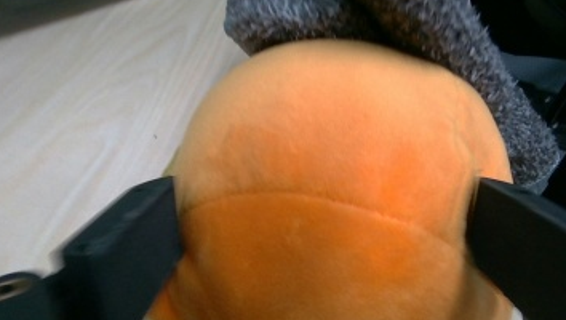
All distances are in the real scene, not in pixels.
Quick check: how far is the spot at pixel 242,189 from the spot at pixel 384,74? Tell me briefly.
Estimated: 5.1 centimeters.
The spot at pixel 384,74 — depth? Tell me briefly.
About 9.7 centimeters from the camera.
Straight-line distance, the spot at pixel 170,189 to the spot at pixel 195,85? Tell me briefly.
Looks like 16.5 centimeters.
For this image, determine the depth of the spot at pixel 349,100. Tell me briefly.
Roughly 8.2 centimeters.
